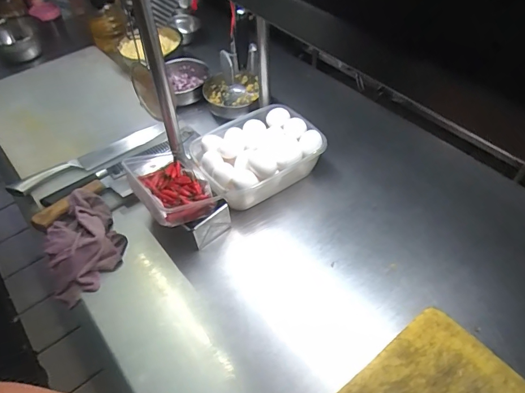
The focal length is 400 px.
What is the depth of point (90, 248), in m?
0.66
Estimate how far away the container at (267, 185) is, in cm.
77.8
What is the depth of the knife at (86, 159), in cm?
83.2
